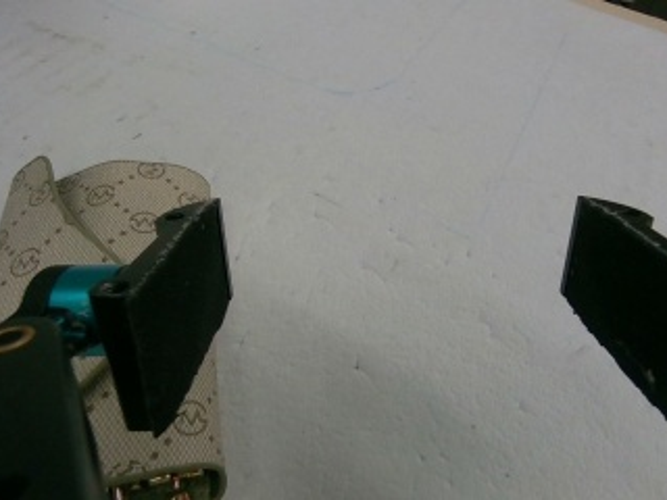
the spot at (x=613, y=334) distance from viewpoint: 88 millimetres
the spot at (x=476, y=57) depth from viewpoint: 258 millimetres
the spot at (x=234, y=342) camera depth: 147 millimetres
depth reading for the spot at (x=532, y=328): 155 millimetres
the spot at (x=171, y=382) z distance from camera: 81 millimetres
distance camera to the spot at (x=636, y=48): 279 millimetres
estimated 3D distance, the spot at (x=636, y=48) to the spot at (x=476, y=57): 116 millimetres
